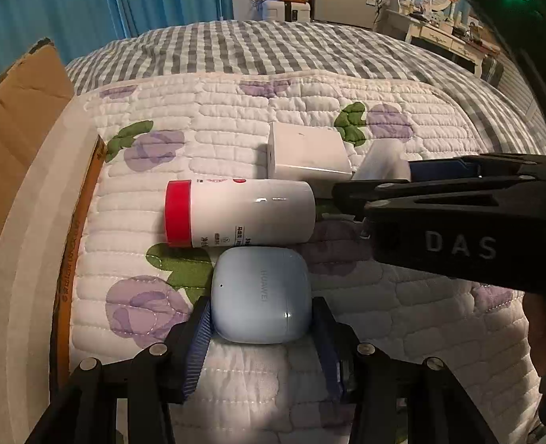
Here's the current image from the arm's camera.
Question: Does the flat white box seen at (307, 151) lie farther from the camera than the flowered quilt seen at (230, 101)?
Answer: no

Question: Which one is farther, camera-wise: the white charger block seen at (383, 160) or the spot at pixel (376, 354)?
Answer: the white charger block seen at (383, 160)

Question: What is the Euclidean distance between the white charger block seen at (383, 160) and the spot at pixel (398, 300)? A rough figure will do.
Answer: ~8 cm

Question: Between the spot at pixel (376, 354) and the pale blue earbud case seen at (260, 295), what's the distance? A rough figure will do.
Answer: ~5 cm

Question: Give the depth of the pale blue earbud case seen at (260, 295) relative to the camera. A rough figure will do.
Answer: ~10 cm

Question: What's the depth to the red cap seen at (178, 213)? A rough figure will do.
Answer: ~11 cm

